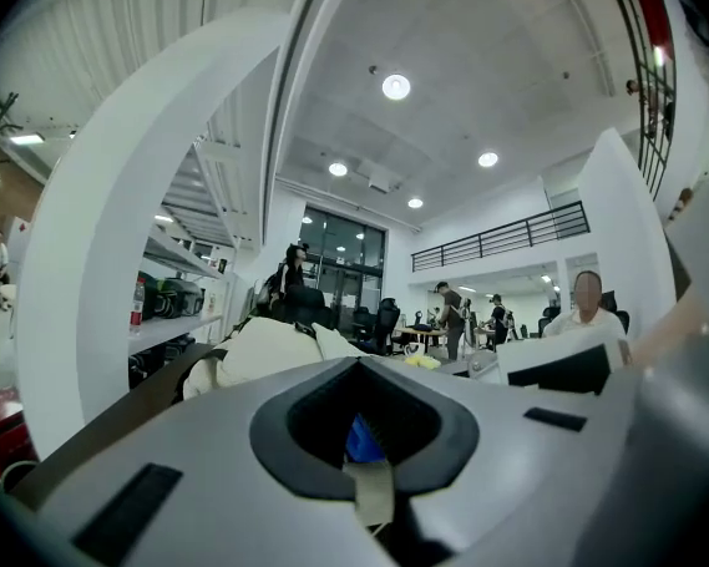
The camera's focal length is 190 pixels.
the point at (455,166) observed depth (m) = 4.82
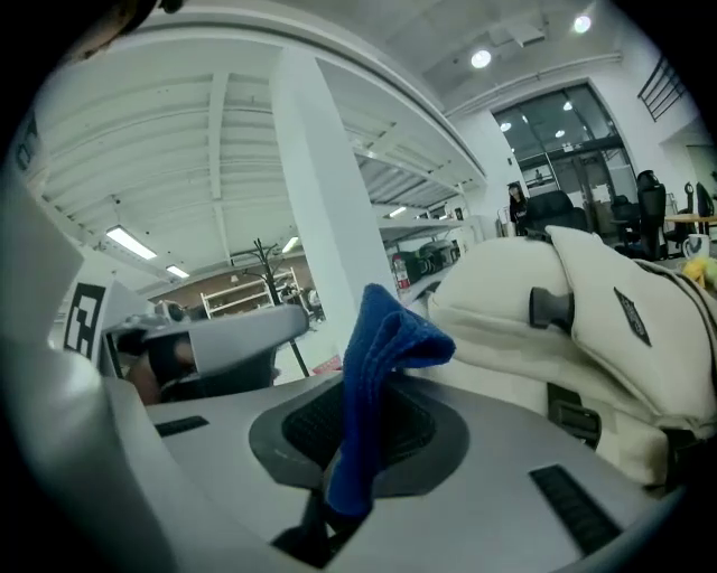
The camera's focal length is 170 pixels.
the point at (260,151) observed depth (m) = 1.44
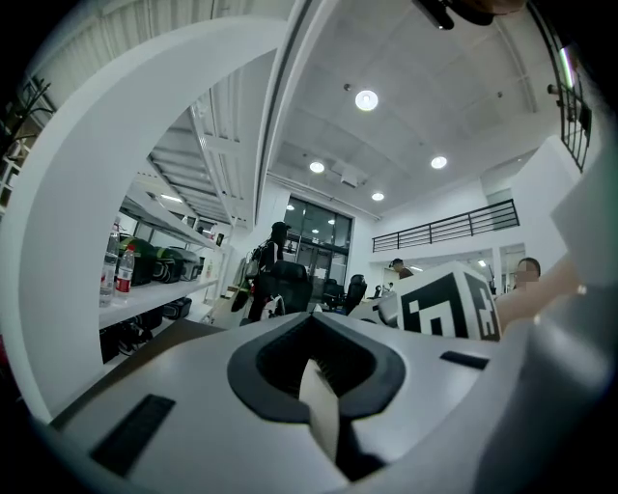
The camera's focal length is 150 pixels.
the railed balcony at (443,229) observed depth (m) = 4.07
